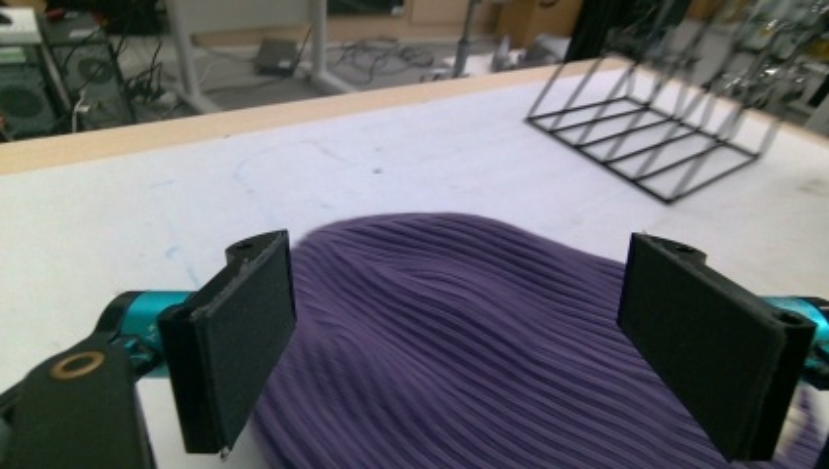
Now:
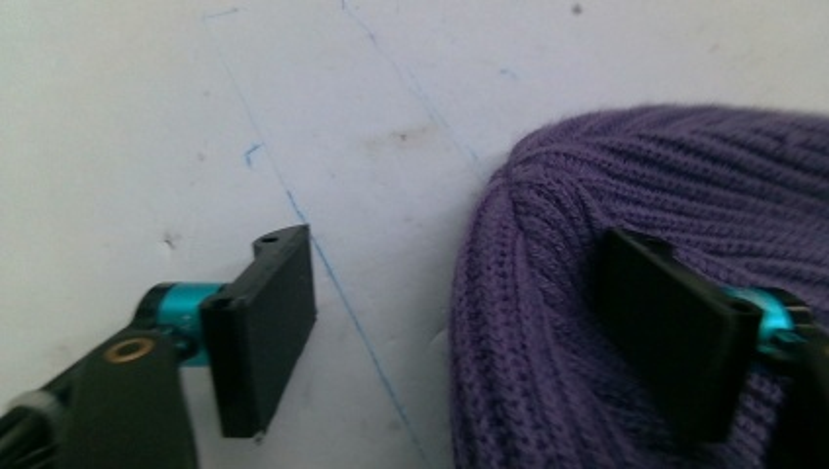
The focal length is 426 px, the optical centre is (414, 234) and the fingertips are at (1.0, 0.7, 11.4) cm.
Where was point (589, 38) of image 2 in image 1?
[381, 186]
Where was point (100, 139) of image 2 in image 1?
[83, 248]
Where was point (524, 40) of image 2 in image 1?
[341, 188]
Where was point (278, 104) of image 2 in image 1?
[190, 228]
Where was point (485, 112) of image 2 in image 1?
[309, 226]
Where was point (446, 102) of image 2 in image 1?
[287, 222]
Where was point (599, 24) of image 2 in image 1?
[389, 178]
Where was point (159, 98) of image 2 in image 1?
[120, 227]
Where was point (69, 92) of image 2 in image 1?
[66, 226]
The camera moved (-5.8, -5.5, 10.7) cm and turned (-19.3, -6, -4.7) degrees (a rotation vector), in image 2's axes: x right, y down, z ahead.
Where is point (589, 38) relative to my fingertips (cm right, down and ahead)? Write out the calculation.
Same point in image 1: (381, 186)
Lens distortion: small
With the camera's turn undone = (381, 186) rotated by (19.3, 6, 4.7) degrees = (436, 28)
Shift in x = 436 - 589 = -153 px
Pixels from centre = 436 - 414 = 22 px
Depth = (focal length · move right - pixels from centre · move ahead) / shift = (426 · (-5.8) - 22 · 10.7) / (-153) = (-2470.8 - 235.4) / (-153) = -2706.2 / (-153) = 17.7 cm
Right of the camera = (x - centre x) · depth / focal length = (589 - 414) · 17.7 / 426 = 7.3 cm
Down from the camera = (y - centre y) · depth / focal length = (38 - 234) · 17.7 / 426 = -8.1 cm
Offset = (right, down, depth) - fingertips = (7.3, -8.1, 17.7) - (1.0, 0.7, 11.4) = (6.3, -8.8, 6.3) cm
Is that point where the fingertips would close? no
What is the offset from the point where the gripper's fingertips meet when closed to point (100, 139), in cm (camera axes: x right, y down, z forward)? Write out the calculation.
Same point in image 1: (83, 248)
Lens distortion: small
With the camera's turn undone = (83, 248) rotated by (19.3, 6, 4.7) degrees = (140, 79)
Shift in y = 79 - 139 = -60 px
Pixels from centre = 79 - 234 = -155 px
Depth = (focal length · move down - pixels from centre · move ahead) / shift = (426 · (-5.5) - (-155) · 10.7) / (-60) = (-2343 - (-1658.5)) / (-60) = -684.5 / (-60) = 11.4 cm
Right of the camera = (x - centre x) · depth / focal length = (100 - 414) · 11.4 / 426 = -8.4 cm
Down from the camera = (y - centre y) · depth / focal length = (139 - 234) · 11.4 / 426 = -2.5 cm
Offset = (right, down, depth) - fingertips = (-8.4, -2.5, 11.4) - (1.0, 0.7, 11.4) = (-9.4, -3.2, 0.0) cm
Is that point where the fingertips would close? no
